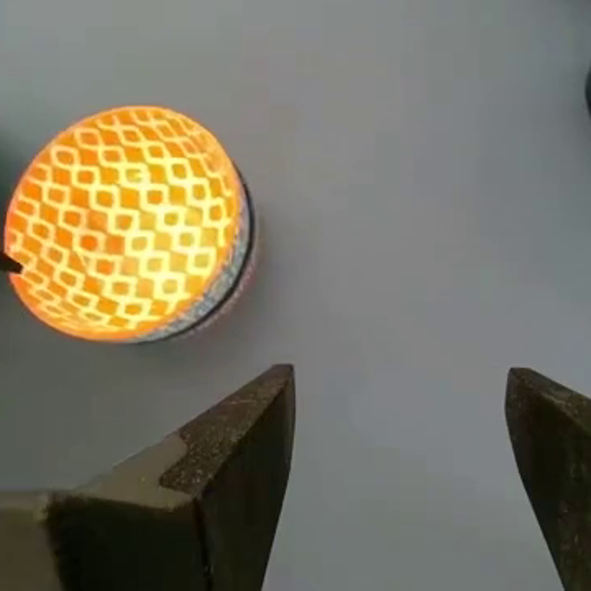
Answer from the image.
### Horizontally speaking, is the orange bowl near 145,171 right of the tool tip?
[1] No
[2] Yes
[1] No

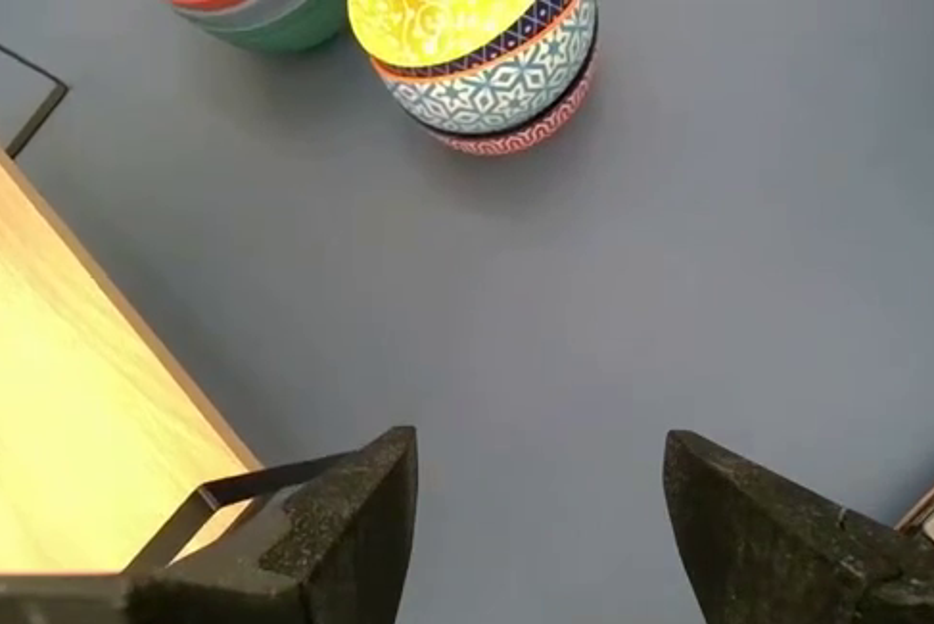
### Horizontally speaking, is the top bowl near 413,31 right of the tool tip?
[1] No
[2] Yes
[1] No

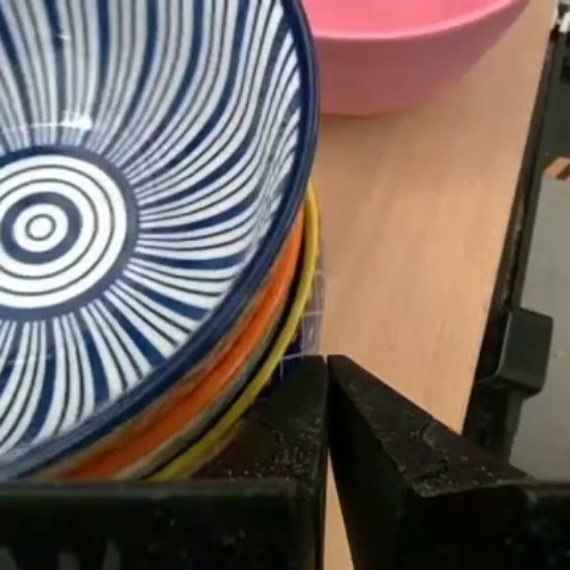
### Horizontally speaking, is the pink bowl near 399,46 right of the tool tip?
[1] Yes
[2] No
[1] Yes

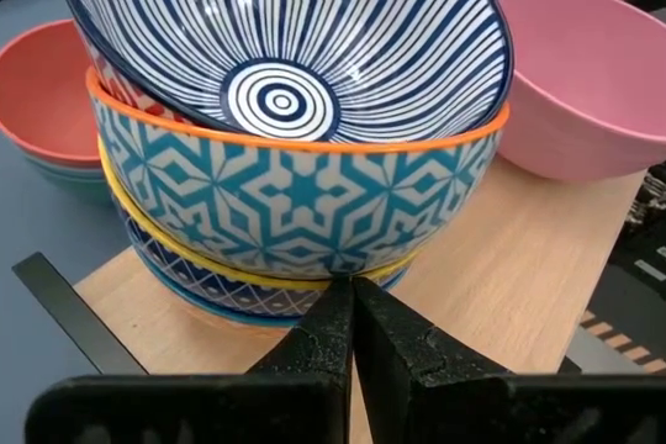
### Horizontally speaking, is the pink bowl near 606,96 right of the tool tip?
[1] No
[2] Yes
[2] Yes

